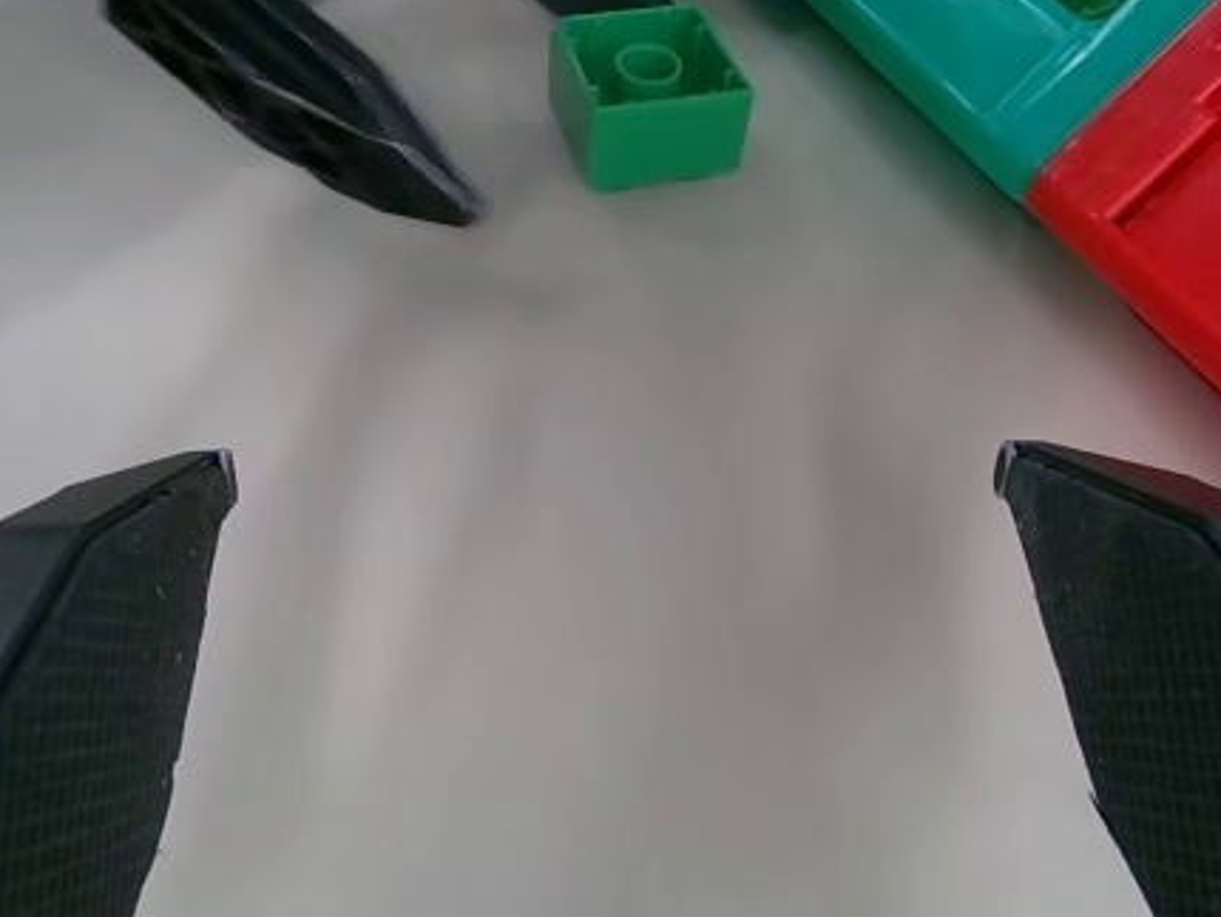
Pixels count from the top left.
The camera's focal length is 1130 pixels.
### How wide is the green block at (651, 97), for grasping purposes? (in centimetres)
3.8 centimetres.

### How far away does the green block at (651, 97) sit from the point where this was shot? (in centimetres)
21.2 centimetres.

